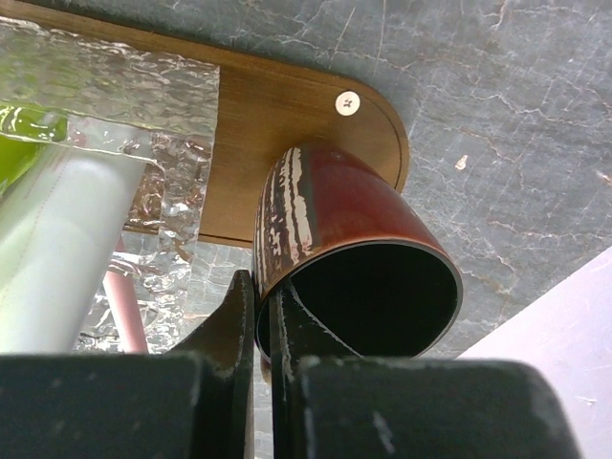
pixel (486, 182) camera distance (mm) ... 266
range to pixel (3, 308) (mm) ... 73
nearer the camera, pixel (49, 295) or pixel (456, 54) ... pixel (49, 295)
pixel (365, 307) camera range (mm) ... 164
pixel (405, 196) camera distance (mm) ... 262
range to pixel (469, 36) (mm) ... 214
